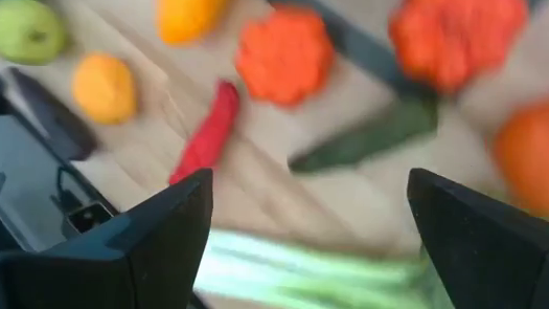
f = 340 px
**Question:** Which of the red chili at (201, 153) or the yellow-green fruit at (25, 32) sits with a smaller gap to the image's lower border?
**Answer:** the red chili

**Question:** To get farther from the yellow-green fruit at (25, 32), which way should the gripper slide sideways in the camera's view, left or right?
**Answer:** right

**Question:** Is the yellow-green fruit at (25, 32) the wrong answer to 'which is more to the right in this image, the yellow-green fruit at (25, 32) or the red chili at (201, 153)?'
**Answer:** yes

